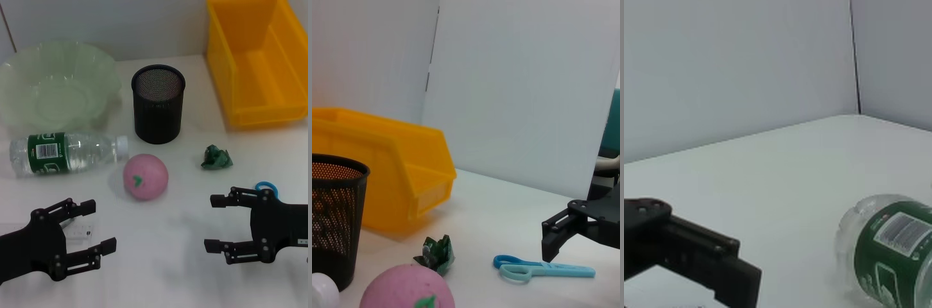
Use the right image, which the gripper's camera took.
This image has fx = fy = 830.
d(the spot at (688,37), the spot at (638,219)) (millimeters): 559
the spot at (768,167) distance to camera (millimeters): 797
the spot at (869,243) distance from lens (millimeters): 452
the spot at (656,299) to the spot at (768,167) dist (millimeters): 293
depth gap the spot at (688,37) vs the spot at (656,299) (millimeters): 344
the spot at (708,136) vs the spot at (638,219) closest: spot at (638,219)
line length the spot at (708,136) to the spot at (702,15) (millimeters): 130
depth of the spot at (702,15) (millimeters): 868
